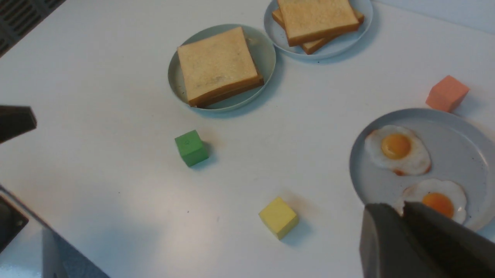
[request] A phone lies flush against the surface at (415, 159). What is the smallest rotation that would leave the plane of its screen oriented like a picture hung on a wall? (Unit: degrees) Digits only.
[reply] 86
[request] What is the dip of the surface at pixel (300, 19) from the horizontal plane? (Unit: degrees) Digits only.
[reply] 1
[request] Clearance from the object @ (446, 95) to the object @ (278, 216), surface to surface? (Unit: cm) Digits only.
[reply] 25.1
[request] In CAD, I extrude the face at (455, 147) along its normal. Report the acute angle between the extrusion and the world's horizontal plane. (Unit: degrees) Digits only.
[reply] 88
